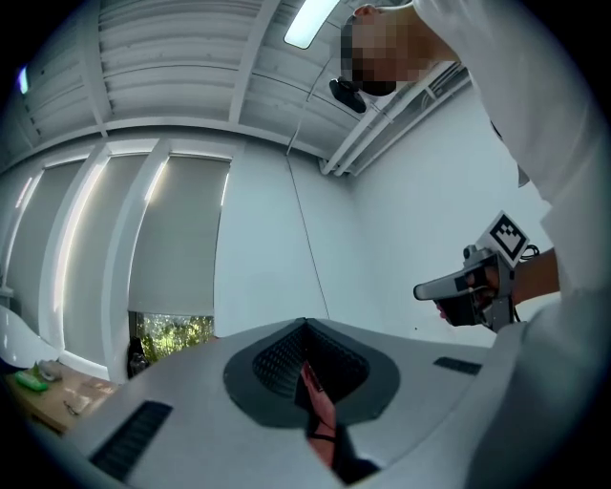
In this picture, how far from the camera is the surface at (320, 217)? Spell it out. one hundred forty-three centimetres
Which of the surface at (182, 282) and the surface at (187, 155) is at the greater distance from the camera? the surface at (187, 155)
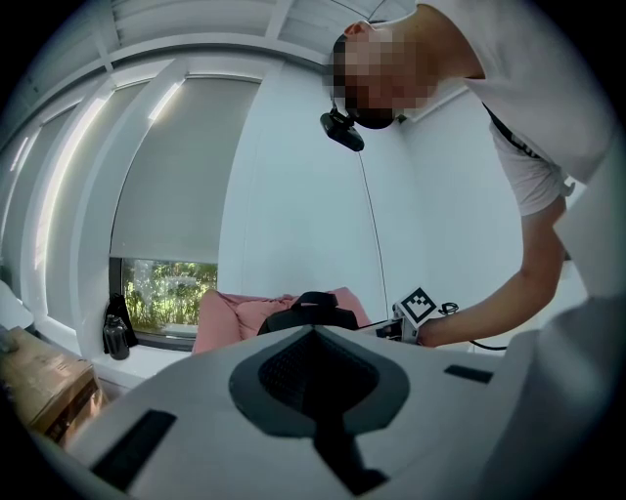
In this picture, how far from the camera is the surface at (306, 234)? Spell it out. sixty-eight centimetres
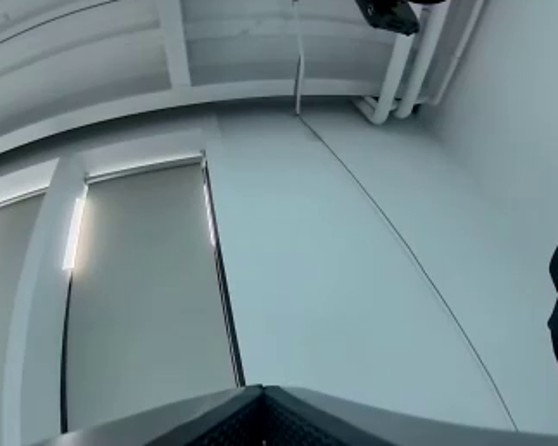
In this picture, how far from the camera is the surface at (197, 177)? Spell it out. one hundred forty-five centimetres
